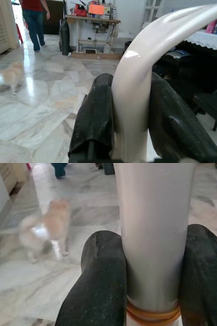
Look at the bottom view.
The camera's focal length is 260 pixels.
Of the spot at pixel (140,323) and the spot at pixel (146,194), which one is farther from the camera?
the spot at pixel (140,323)
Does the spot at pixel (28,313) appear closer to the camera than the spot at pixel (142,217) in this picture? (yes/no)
no
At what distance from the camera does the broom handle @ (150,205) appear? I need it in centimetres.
6.8 cm
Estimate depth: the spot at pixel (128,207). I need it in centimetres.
7.1 cm
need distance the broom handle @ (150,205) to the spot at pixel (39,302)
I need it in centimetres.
127.9 cm
